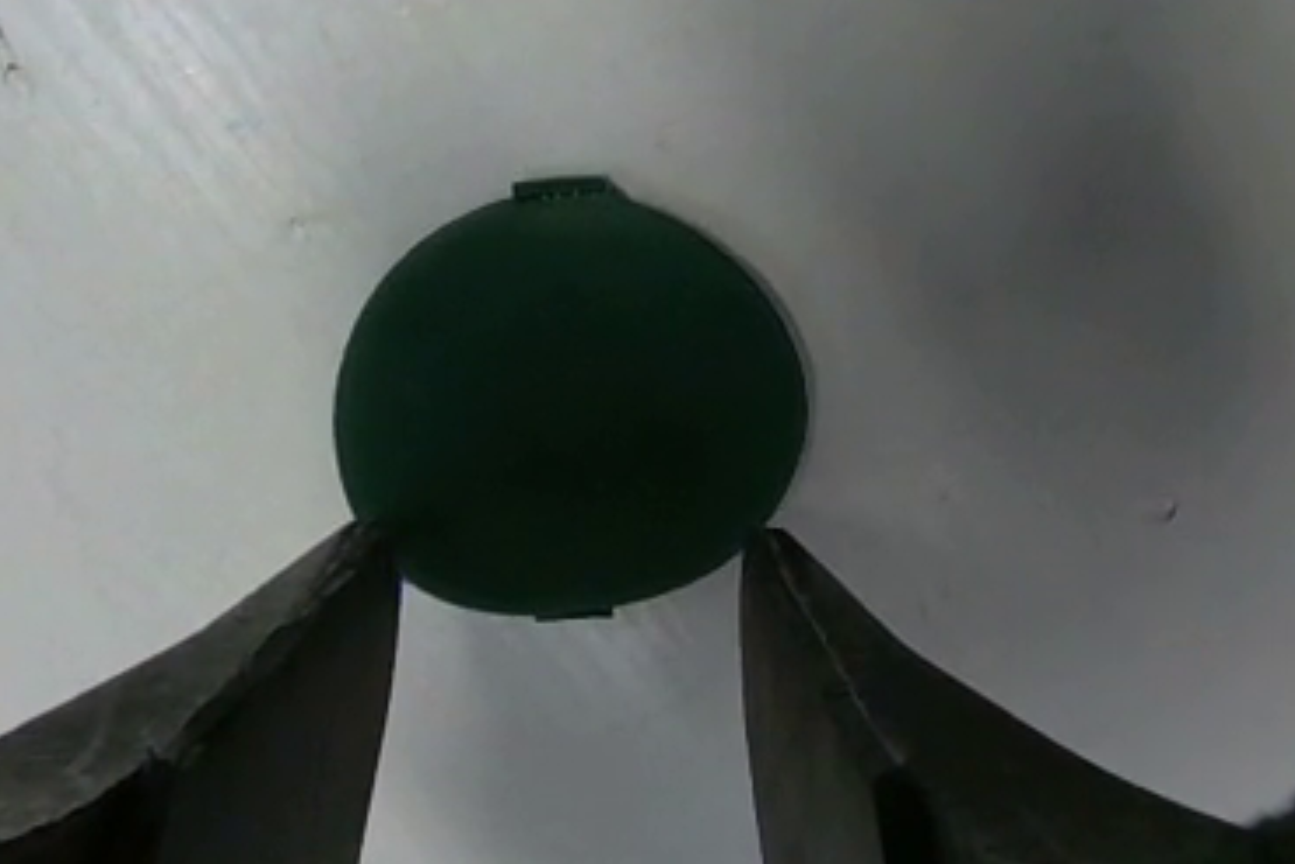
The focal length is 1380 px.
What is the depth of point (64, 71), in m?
0.149
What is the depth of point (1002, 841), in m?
0.066
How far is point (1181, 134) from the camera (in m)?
0.139
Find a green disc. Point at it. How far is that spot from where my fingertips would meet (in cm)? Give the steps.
Where the fingertips would meet: pixel (560, 562), depth ≈ 14.9 cm
Green disc: pixel (572, 393), depth ≈ 15.5 cm
Ahead = object depth - fingertip depth = 15.5 - 14.9 = 0.6 cm
Right of the fingertips ≈ 0.1 cm
Down from the fingertips ≈ -1.8 cm
Straight-line distance = √(ahead² + right² + down²) = √(0.6² + 0.1² + (-1.8)²) = 1.9 cm
